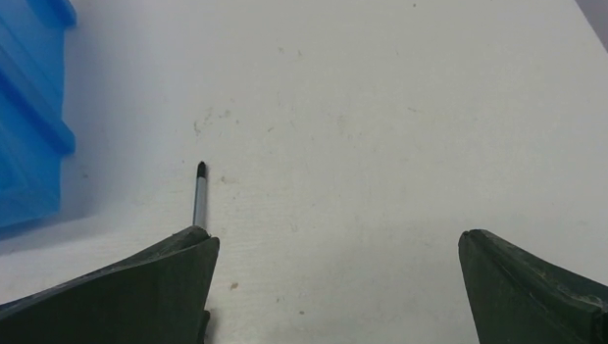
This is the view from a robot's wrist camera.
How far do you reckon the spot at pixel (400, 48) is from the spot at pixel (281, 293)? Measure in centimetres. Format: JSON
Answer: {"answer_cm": 22.2}
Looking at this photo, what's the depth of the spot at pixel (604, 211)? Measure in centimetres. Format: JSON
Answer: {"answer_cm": 26.1}
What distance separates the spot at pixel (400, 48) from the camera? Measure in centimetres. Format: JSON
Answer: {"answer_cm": 35.0}
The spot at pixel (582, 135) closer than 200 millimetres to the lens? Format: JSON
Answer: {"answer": false}
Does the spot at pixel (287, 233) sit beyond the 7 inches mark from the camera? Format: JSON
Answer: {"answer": true}
